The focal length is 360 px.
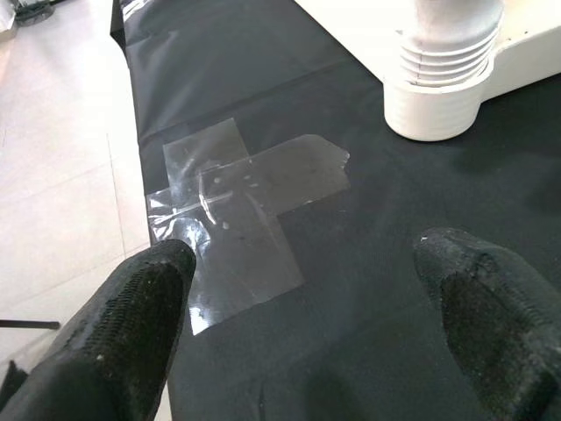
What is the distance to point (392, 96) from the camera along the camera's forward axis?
23.4 centimetres

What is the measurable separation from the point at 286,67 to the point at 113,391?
1.125 feet

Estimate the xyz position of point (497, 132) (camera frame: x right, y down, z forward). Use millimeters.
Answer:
(145, -52, 236)

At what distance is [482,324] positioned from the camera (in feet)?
0.234

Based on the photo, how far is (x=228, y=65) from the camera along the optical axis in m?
0.379

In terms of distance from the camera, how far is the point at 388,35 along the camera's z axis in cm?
20.5

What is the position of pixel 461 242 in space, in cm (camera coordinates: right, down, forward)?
(4.2, 0.7, 8.2)

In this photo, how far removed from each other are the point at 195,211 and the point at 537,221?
0.213 metres

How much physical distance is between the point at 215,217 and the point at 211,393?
0.371 ft

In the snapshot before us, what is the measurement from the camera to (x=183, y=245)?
0.315 feet

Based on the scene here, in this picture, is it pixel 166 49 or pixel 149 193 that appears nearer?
pixel 149 193

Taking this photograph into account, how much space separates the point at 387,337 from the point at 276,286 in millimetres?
66

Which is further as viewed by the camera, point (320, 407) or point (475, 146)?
point (475, 146)

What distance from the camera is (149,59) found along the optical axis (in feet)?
1.395

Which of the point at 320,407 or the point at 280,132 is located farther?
the point at 280,132

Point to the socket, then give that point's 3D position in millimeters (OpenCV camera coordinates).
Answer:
(443, 79), at (91, -74, 199)

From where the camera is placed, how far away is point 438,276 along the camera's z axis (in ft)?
0.284

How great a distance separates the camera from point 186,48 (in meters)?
0.424
